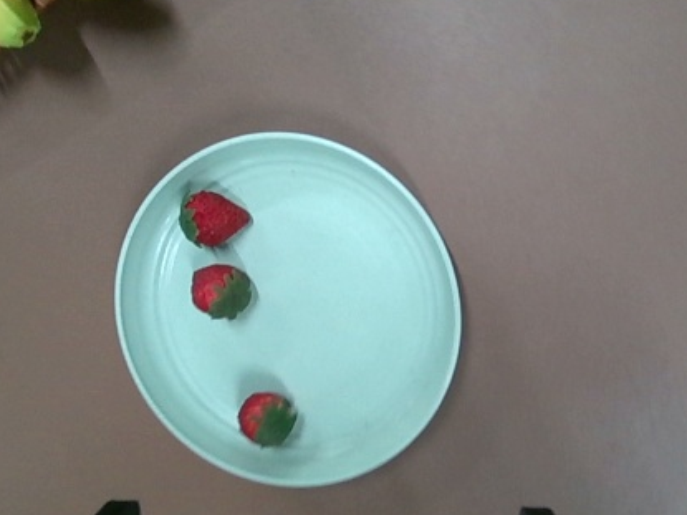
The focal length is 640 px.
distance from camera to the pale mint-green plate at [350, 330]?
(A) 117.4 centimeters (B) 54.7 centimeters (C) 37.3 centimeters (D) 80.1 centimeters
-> (C)
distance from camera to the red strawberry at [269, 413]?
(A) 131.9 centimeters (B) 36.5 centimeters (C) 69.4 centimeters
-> (B)
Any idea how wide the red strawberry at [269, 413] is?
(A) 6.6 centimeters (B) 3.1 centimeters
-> (B)
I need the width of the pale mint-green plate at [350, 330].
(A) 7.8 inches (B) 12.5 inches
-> (A)
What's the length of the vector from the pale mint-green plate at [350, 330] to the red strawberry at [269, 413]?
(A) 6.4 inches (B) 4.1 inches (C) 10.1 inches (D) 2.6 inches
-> (D)
